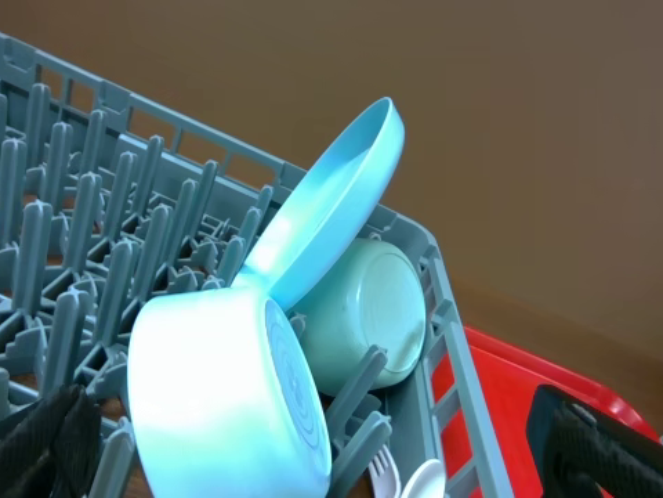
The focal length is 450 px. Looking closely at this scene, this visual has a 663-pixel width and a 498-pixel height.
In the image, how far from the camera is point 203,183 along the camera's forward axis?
39.4 cm

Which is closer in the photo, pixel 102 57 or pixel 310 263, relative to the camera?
pixel 310 263

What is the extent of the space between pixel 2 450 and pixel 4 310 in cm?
24.6

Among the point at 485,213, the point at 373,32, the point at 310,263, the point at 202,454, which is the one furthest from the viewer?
the point at 485,213

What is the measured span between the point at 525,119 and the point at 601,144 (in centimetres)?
10.3

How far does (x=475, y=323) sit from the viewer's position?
53.9 centimetres

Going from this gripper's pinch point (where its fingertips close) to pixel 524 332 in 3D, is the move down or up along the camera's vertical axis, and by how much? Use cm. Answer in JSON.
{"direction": "down", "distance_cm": 7.2}

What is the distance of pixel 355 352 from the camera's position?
0.910ft

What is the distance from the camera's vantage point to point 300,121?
0.577 metres

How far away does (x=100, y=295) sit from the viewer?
30.6 cm

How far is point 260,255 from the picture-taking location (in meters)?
0.335

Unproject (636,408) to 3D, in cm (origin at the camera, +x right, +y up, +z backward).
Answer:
(35.7, -18.7, -53.4)

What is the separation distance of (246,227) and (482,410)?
0.275 m

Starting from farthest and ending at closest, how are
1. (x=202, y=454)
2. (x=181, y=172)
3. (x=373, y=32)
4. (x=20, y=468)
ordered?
(x=373, y=32), (x=181, y=172), (x=202, y=454), (x=20, y=468)

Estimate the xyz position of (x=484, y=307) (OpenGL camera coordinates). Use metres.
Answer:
(0.196, -0.076, -0.586)

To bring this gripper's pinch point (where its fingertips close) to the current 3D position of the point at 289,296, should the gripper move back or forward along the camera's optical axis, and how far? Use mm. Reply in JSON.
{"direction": "forward", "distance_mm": 150}

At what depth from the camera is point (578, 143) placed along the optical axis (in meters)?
0.572

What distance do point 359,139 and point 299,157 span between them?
26.0 centimetres

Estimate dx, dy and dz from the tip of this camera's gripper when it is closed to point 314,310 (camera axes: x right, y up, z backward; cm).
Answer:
(-0.7, -0.5, -18.9)

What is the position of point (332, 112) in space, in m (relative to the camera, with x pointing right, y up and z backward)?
(0.000, 0.173, -0.571)

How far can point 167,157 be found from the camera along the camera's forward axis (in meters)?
0.441

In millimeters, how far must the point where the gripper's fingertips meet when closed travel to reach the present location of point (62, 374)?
187

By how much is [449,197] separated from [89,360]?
1.589ft

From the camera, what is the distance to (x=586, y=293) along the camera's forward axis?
2.190ft

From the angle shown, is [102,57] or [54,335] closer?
[54,335]

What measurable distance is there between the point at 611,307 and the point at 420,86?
437mm

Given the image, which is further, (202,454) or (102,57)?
(102,57)
